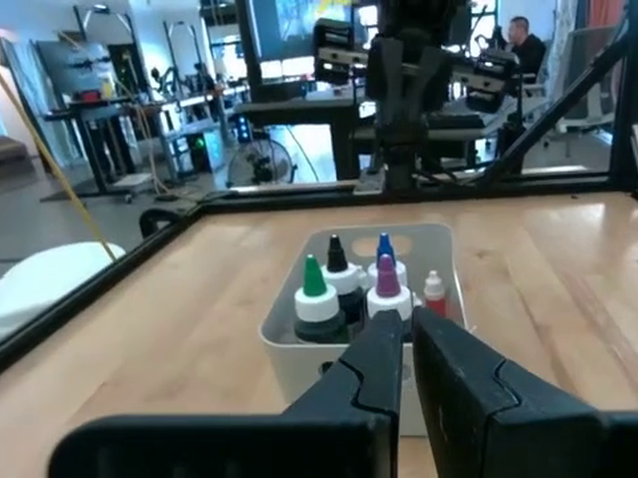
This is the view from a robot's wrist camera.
In the real scene, point x=323, y=353 and point x=282, y=169 are separated by 3.26 metres, point to point.
The nearer to the camera, of point x=282, y=169 and point x=193, y=98, is point x=282, y=169.
Judging by eye, point x=29, y=153 is 5.85 metres from the camera.
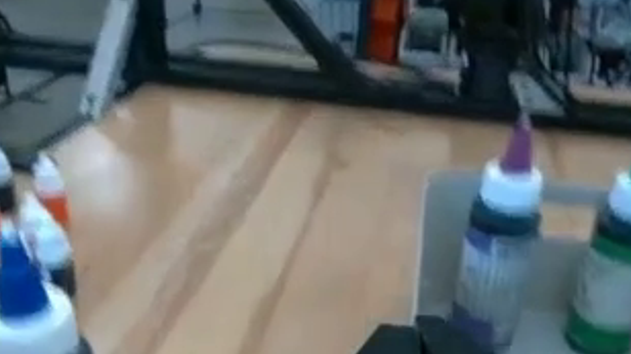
In the real scene, point x=517, y=58 and point x=437, y=299 are separated by 0.37 metres, point to point.
The nearer to the camera, of point x=468, y=236 and point x=517, y=58, is point x=468, y=236.
Judging by eye, point x=328, y=254 is 0.43 metres from the camera.
